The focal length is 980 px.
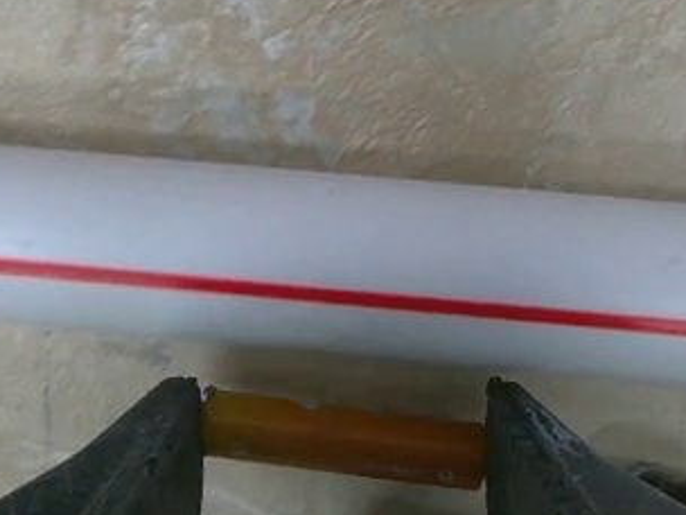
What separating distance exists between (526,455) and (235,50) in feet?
0.233

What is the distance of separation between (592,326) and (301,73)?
55mm

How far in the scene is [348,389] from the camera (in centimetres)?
15.8

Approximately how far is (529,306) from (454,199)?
0.017 meters

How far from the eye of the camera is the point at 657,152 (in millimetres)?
143

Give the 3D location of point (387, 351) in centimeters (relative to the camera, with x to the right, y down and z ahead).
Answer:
(0.6, 1.2, 13.0)

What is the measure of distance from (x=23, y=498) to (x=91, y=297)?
38 mm

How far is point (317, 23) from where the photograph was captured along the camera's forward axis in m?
0.140

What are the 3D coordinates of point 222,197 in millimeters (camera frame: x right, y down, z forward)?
(-16, -8, 129)

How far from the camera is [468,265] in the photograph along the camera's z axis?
12.4cm

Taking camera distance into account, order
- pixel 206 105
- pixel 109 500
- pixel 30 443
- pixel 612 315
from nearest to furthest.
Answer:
pixel 109 500 < pixel 612 315 < pixel 206 105 < pixel 30 443

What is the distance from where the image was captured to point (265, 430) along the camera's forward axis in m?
0.145

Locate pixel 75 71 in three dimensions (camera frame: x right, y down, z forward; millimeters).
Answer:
(-40, -28, 146)

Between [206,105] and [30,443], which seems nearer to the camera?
[206,105]

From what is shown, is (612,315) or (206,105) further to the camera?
(206,105)

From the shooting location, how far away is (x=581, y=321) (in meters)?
0.124

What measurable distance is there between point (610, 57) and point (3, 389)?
11.0cm

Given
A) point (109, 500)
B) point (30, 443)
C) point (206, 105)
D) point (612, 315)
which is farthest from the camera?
point (30, 443)

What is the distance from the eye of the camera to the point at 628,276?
12.3 centimetres

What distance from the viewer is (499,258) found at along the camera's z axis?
0.124 meters

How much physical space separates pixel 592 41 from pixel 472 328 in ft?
0.150

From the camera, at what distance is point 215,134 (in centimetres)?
14.7

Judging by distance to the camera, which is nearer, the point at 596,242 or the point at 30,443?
the point at 596,242
